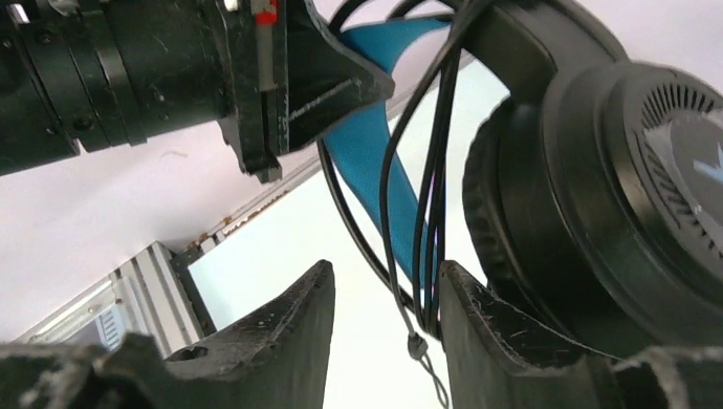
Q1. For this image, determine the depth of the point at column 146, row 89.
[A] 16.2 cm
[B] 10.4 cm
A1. [A] 16.2 cm

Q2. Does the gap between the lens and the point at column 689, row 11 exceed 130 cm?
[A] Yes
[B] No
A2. [B] No

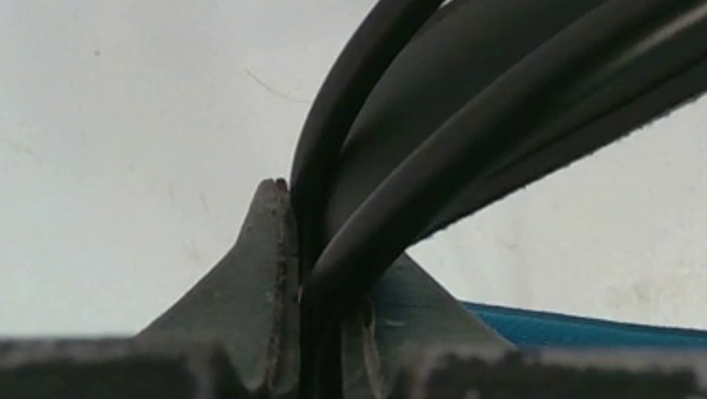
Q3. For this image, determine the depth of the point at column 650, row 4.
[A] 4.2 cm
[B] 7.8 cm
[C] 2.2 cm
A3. [B] 7.8 cm

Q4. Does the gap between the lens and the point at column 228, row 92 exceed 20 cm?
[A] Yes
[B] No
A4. [A] Yes

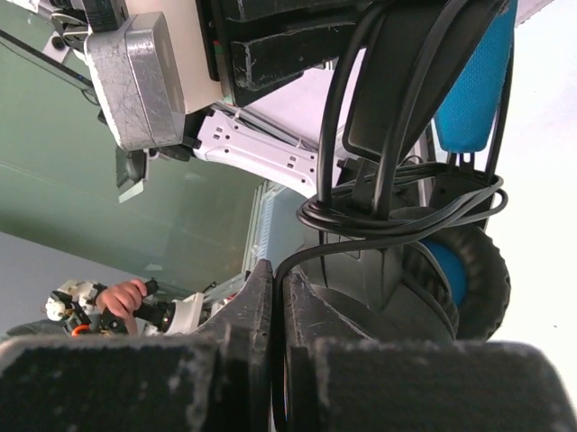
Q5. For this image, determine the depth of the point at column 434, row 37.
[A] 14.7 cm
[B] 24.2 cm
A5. [A] 14.7 cm

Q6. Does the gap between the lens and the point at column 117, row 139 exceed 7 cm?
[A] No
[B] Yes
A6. [B] Yes

